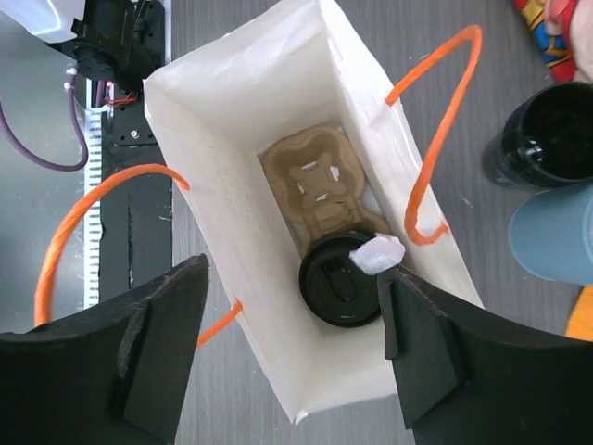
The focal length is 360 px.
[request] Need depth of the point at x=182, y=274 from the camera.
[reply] 11.9 centimetres.
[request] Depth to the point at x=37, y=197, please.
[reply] 50.6 centimetres.
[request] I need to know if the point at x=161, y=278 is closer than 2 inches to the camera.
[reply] No.
